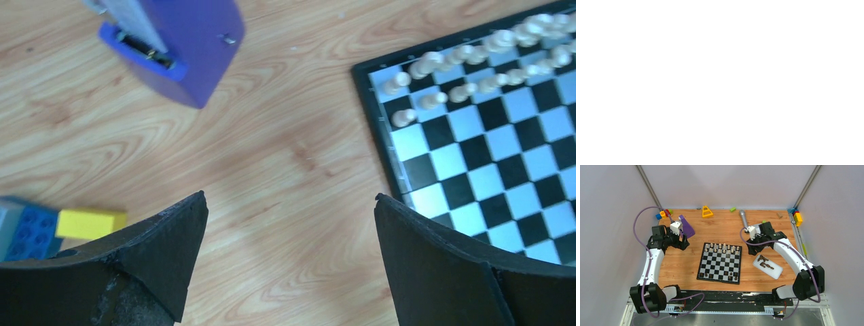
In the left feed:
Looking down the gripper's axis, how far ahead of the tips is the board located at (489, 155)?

~0.119 m

